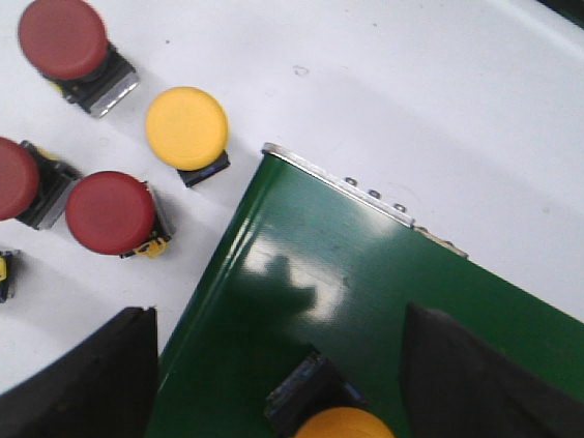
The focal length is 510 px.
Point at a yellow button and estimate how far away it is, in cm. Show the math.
Location: (185, 119)
Edges: (186, 87), (186, 170)
Apparent size = 170 - 87 = 83 px
True size ~ 3.8 cm
Distance from the camera = focal length * true size / apparent size = 510 * 3.8 / 83 = 23.3 cm
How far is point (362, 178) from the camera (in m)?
0.318
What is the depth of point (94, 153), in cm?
30.0
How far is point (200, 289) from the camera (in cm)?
24.2
